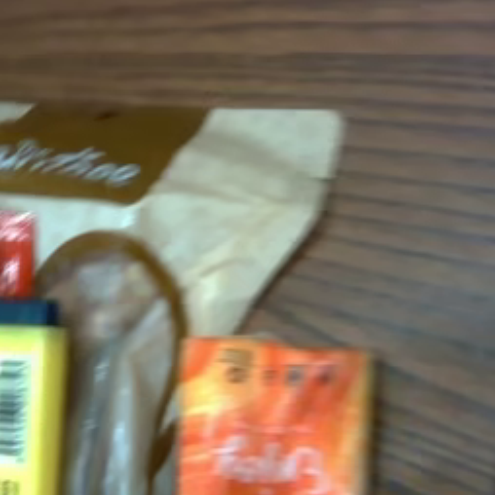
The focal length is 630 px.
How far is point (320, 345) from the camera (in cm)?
19.4
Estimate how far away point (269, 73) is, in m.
0.21
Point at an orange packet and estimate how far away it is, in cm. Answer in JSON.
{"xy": [273, 398], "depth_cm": 15.9}
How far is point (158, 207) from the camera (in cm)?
17.6
